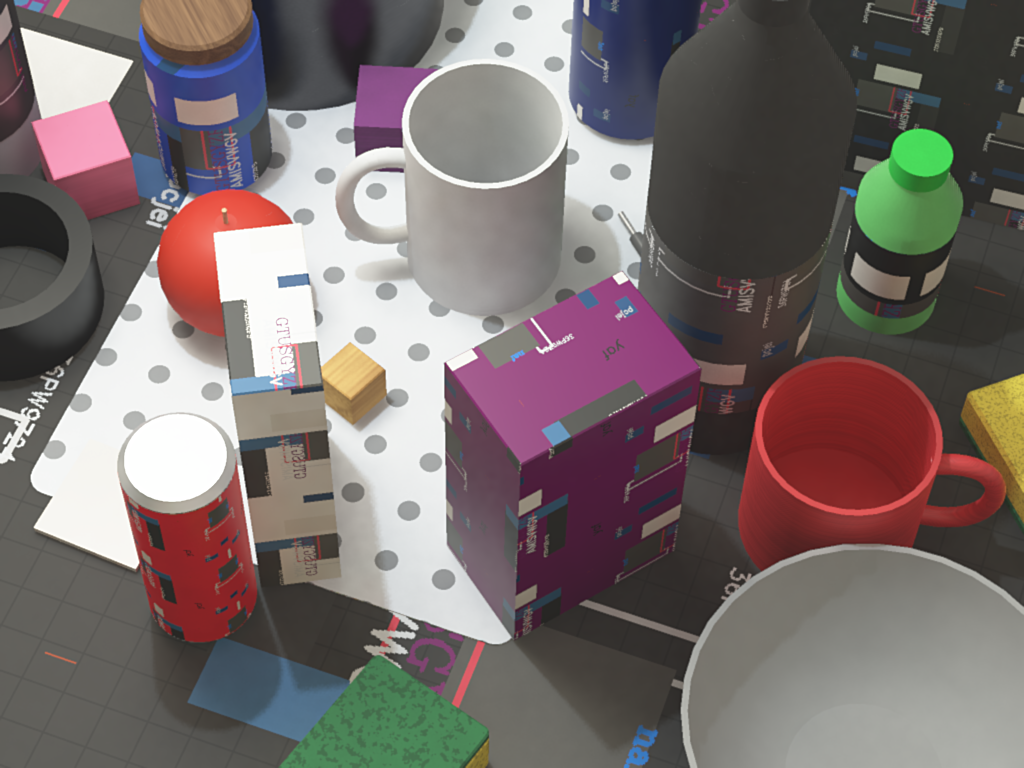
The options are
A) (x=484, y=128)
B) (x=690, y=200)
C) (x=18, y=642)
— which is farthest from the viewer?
(x=484, y=128)

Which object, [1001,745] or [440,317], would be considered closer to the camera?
[1001,745]

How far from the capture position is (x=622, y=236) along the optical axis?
4.198 feet

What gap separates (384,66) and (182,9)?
0.448ft

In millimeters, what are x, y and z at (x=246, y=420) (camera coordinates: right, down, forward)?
(-117, 16, 1028)

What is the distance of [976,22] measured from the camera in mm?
1168

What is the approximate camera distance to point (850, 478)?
1.19 m

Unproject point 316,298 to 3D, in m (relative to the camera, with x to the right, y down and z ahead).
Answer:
(-0.105, -0.046, 1.254)

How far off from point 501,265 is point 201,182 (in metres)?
0.18

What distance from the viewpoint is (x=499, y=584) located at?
3.672ft

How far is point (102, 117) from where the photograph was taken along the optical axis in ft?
4.15

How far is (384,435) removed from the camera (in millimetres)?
1207

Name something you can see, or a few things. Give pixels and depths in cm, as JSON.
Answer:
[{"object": "box", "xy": [278, 402], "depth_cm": 102.0}, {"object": "jar", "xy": [206, 92], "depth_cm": 121.0}]

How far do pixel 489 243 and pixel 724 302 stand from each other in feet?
0.51

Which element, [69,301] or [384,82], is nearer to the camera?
[69,301]

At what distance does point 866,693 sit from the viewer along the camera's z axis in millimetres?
1127

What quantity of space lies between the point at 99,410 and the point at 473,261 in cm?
20.9

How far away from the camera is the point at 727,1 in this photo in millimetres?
1376
